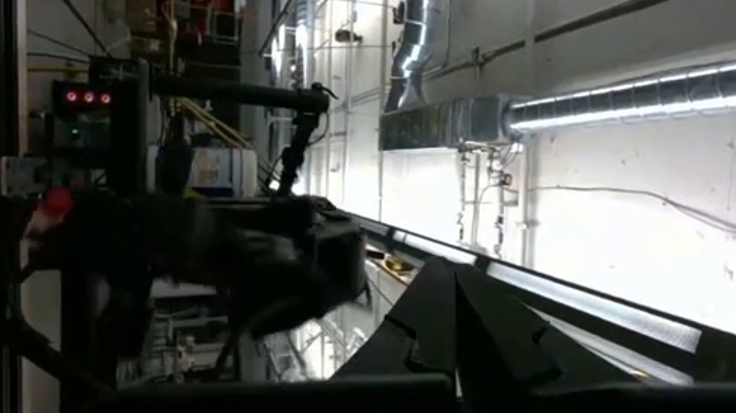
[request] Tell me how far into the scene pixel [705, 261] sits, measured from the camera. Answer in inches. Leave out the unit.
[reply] 77.5
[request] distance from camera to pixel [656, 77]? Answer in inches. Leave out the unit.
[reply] 75.6
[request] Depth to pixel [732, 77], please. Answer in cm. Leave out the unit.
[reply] 162.1
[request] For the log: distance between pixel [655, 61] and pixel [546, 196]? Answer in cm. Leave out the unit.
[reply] 96.4
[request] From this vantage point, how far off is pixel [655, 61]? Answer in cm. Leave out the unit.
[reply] 222.7
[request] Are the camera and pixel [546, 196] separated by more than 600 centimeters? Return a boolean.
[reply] false
